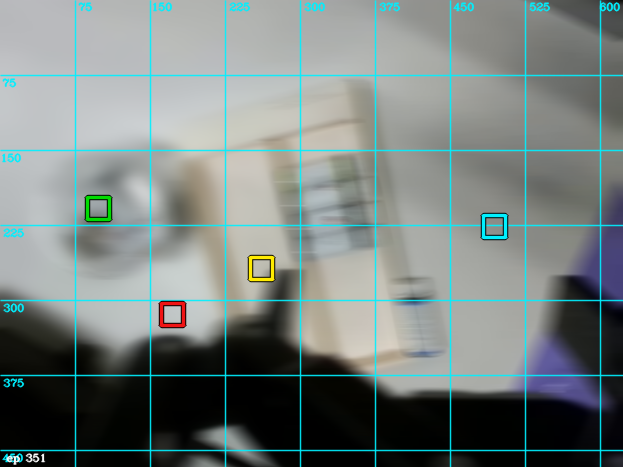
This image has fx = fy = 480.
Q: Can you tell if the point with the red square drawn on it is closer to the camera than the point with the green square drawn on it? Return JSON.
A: {"estimate": false}
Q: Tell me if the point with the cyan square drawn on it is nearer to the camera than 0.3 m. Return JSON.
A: {"estimate": false}
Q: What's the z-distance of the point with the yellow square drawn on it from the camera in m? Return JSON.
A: {"estimate_m": 0.506}
